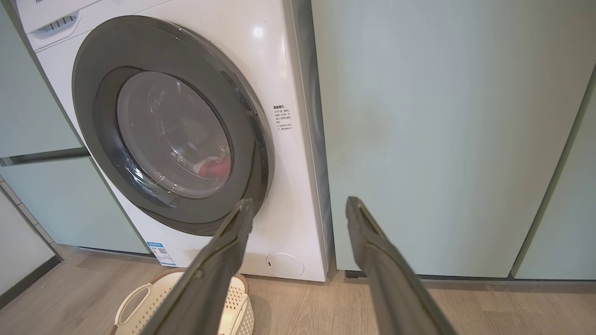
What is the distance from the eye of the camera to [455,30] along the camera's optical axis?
1.055 feet

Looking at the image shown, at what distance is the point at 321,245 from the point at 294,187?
0.196 meters

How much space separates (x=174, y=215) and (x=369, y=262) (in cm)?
62.9

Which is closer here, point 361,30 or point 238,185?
point 361,30

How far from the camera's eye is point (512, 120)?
36.2cm

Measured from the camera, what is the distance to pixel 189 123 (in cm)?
50.0

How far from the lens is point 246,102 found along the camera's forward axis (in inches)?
15.90

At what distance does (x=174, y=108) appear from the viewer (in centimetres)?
48.8

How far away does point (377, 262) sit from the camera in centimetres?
7.3

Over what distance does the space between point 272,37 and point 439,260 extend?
600 millimetres

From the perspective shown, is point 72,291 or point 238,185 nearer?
point 238,185

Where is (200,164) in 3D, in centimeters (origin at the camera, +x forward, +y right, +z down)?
(55.2, -23.4, -0.8)

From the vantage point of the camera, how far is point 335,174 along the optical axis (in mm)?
472

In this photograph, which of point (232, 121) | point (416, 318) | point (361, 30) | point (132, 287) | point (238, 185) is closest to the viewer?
point (416, 318)

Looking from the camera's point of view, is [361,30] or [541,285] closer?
[361,30]

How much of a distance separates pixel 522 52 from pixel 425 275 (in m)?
0.521

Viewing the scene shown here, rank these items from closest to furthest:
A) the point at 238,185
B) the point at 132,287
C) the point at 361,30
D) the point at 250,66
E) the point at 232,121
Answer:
1. the point at 361,30
2. the point at 250,66
3. the point at 232,121
4. the point at 238,185
5. the point at 132,287

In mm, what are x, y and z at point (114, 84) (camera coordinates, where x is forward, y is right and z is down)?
(468, -385, -177)

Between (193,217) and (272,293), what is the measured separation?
1.055ft

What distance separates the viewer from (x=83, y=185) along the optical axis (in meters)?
0.684

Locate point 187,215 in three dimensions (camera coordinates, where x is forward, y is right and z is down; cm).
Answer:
(58.5, -28.2, 12.2)

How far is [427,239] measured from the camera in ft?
1.669

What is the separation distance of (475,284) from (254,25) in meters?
0.828
